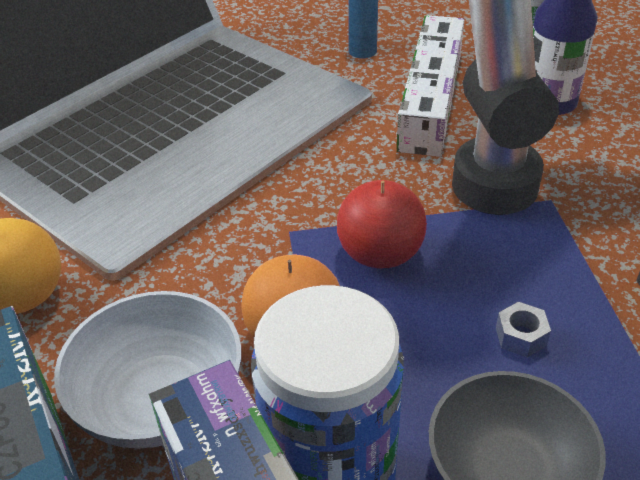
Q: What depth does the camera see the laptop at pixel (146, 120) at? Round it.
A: Around 0.75 m
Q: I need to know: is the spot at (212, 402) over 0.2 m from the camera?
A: Yes
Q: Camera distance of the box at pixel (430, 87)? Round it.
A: Around 0.72 m
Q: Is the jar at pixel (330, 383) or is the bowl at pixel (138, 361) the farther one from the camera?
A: The bowl
